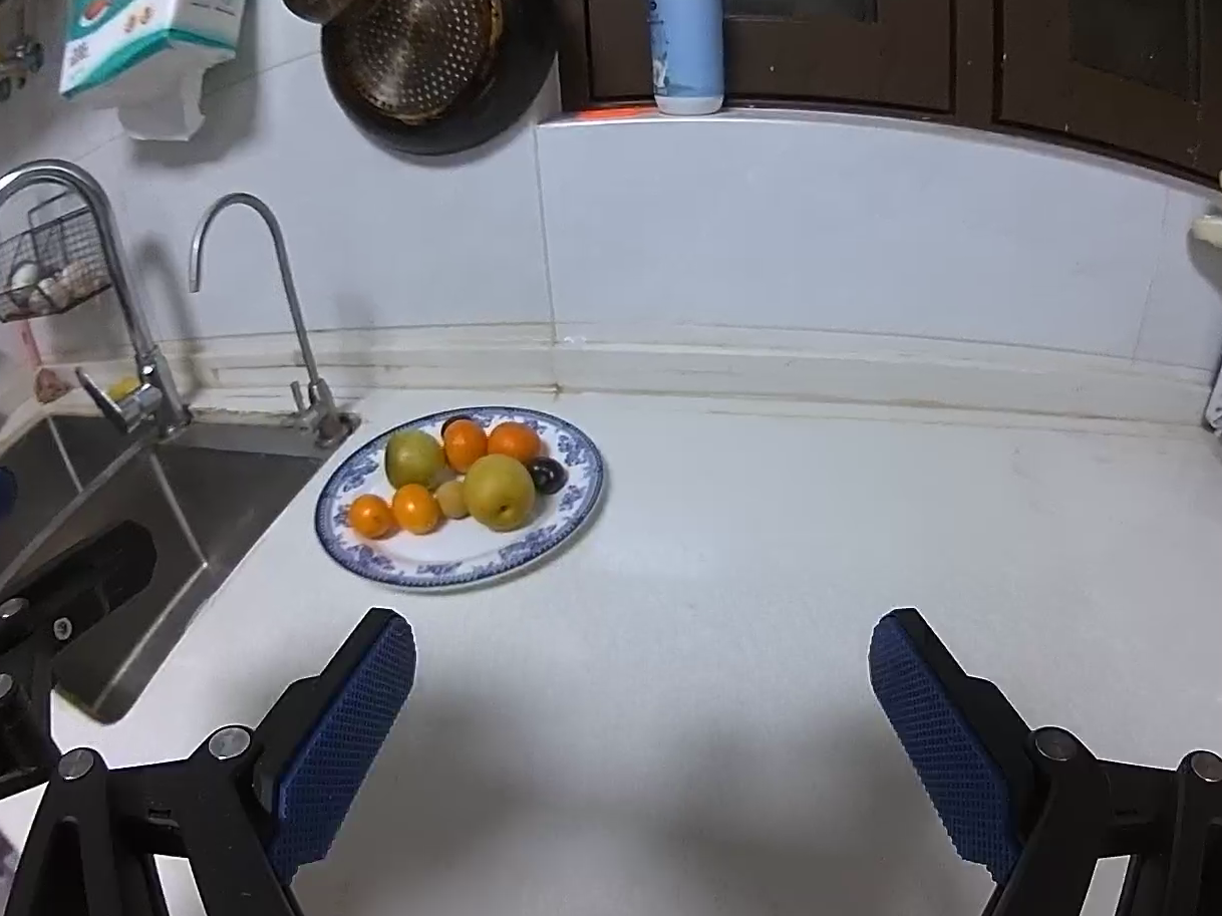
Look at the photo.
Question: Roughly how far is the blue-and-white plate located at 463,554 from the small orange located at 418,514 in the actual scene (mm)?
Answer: 44 mm

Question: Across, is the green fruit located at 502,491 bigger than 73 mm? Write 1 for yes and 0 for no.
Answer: 0

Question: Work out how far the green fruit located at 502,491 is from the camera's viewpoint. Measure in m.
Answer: 0.393 m

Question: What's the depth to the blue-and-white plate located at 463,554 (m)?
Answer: 0.386 m

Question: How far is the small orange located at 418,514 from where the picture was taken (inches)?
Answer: 15.7 in

